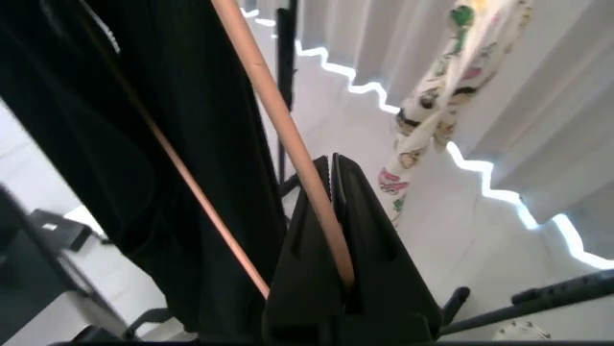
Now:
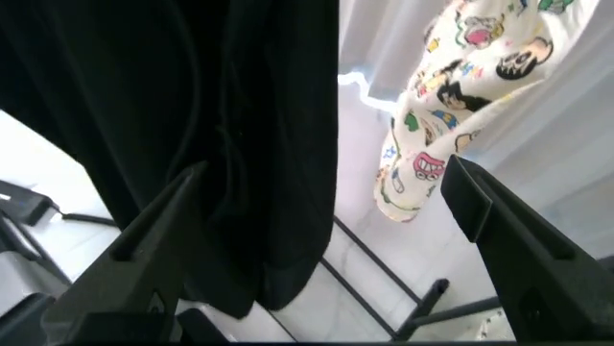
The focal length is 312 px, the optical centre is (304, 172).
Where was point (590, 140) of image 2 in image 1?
[606, 143]
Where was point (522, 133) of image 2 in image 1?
[535, 138]
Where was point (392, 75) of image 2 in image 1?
[402, 87]
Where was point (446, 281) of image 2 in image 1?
[467, 289]
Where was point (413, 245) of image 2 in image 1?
[432, 254]
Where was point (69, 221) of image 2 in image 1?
[108, 246]
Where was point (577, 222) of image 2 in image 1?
[601, 224]
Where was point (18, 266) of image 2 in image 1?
[77, 304]
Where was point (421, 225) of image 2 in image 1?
[439, 234]
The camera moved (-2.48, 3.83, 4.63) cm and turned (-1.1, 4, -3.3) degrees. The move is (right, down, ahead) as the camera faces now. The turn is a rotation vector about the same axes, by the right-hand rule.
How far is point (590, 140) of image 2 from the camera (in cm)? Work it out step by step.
Same point in image 1: (606, 143)
Lens distortion: small
Without the rotation = (606, 143) rotated by (1.1, -4, 3.3) degrees = (568, 155)
Parallax in x = 568 - 590 = -22 px
Pixels from centre = 568 - 304 = 264 px
Depth = (focal length * move right - pixels from centre * move ahead) / parallax = (312 * (-2.48) - 264 * 4.63) / (-22) = (-773.76 - 1222.32) / (-22) = -1996.08 / (-22) = 90.7 cm
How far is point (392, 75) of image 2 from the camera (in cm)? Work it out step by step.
Same point in image 1: (402, 87)
Lens distortion: small
Without the rotation = (402, 87) rotated by (1.1, -4, 3.3) degrees = (384, 87)
Parallax in y = 87 - 75 = 12 px
Pixels from centre = 87 - 172 = -85 px
Depth = (focal length * move down - pixels from centre * move ahead) / parallax = (312 * 3.83 - (-85) * 4.63) / 12 = (1194.96 - (-393.55)) / 12 = 1588.51 / 12 = 132.4 cm
